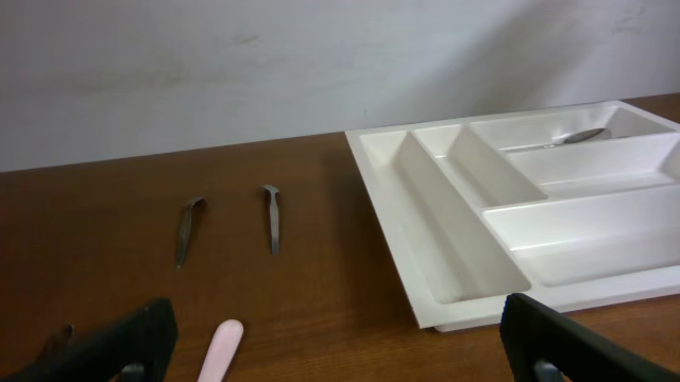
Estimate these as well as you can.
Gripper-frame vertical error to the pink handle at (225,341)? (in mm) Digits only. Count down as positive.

154

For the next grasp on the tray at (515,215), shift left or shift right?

right

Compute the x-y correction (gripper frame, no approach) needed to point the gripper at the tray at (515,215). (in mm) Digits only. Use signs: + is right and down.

167, 93

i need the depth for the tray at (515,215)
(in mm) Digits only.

329

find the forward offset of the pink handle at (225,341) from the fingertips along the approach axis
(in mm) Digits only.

121

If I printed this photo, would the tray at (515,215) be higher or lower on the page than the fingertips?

higher

